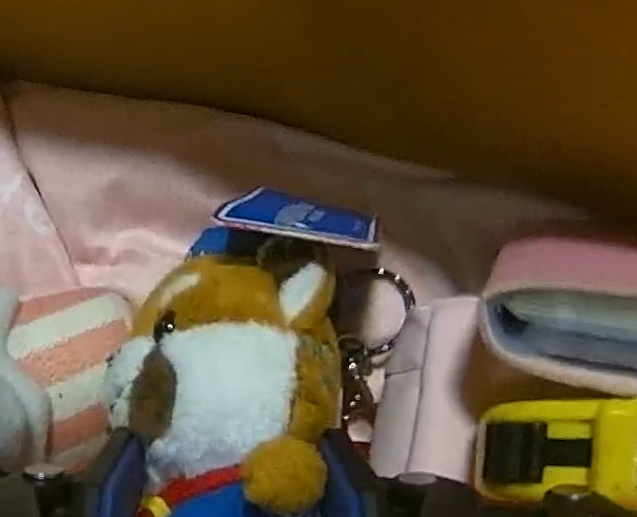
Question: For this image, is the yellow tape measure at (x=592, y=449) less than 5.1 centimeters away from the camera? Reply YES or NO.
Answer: NO

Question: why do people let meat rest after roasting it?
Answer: resting lets the juices settle back into the meat so it stays moist when you cut it.

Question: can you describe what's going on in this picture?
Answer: a brown and white plush animal keychain sits between the dark jaws of a gripper, on top of shiny pink fabric. around it are a striped soft item, a pink case and a yellow and black object. a plain brownish surface fills the top of the view.

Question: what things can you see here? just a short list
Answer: plush keychain, striped soft item, pink case, yellow and black object, pink fabric, gripper jaws

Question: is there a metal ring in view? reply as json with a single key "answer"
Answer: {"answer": "yes"}

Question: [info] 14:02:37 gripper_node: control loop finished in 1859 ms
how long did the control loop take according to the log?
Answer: the control loop took 1859 ms.

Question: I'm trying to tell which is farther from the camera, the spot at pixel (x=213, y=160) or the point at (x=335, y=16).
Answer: the spot at pixel (x=213, y=160)

